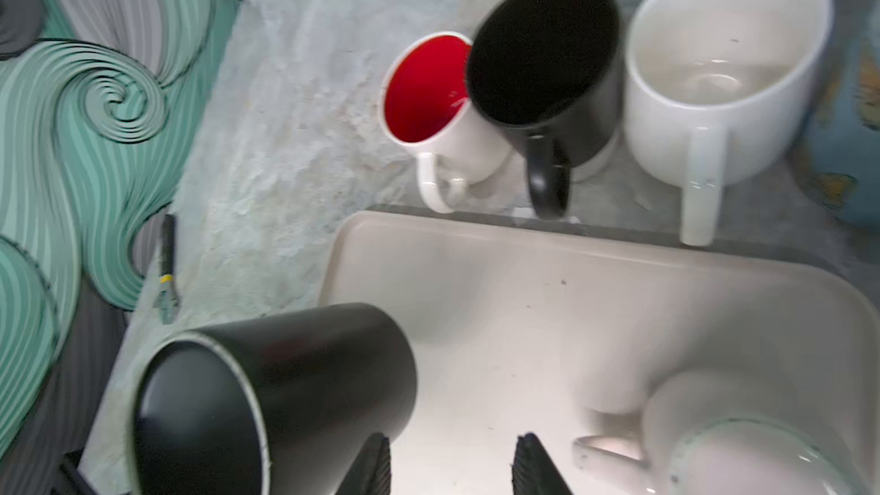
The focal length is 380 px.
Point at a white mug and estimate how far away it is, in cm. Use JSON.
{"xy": [730, 29], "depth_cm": 22.9}
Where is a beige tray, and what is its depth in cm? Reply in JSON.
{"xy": [549, 324], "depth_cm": 26.8}
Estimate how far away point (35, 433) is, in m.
0.518
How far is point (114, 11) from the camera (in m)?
0.542
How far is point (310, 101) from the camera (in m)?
0.474
